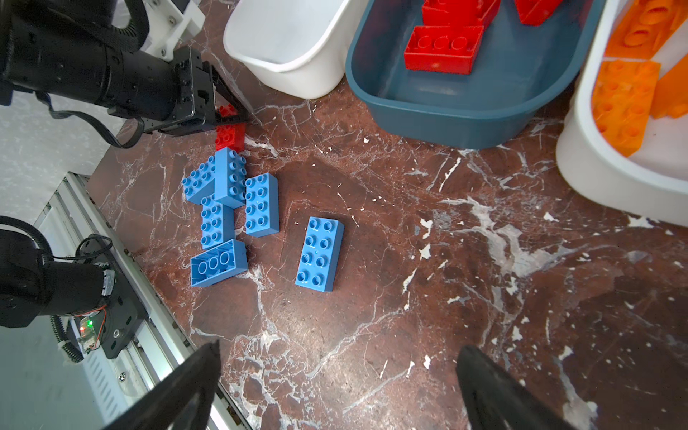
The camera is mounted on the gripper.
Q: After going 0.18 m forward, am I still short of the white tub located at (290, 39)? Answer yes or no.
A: yes
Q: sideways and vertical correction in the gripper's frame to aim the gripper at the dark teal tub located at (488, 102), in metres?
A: 0.143 m right; 0.075 m up
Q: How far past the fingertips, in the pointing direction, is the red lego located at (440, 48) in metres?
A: 0.210 m
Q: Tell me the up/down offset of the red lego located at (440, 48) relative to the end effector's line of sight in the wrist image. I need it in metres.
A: 0.117 m up
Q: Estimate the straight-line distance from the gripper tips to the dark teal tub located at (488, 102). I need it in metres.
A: 0.241 m
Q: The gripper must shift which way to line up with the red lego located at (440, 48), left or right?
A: right
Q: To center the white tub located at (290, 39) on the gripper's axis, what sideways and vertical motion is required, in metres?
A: 0.060 m left; 0.144 m up
